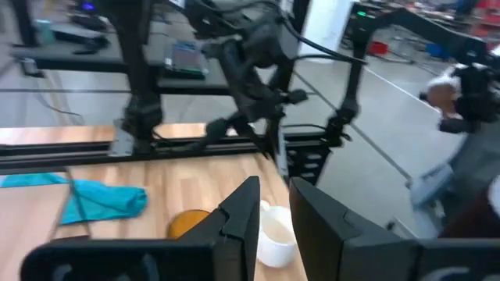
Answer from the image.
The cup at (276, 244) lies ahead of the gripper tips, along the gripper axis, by 26 cm.
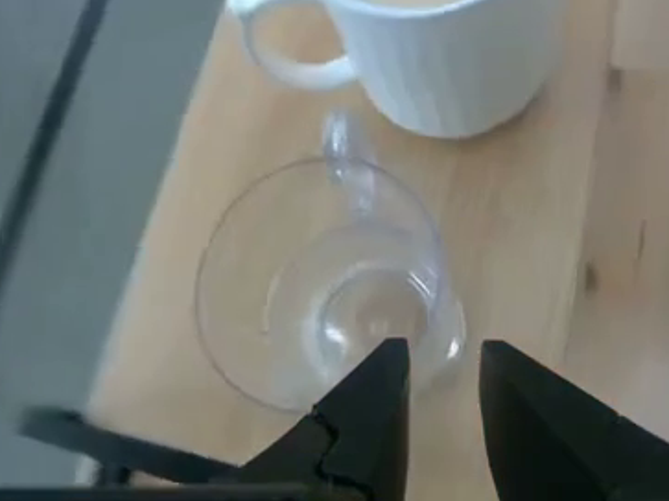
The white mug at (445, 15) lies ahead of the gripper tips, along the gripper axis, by 9 cm.
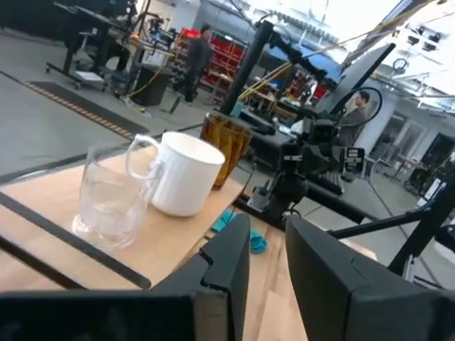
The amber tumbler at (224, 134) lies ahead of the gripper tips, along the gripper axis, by 43 cm.
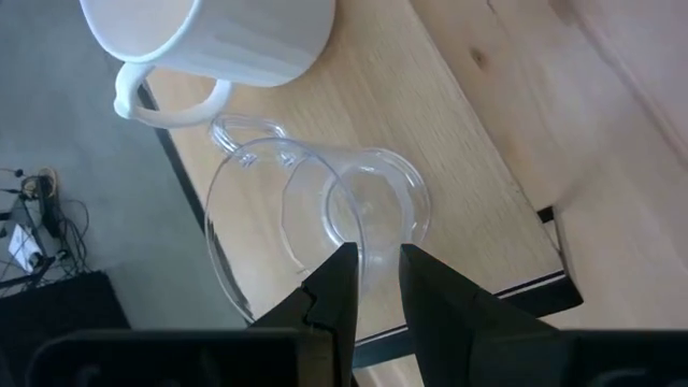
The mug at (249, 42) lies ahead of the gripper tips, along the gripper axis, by 6 cm.
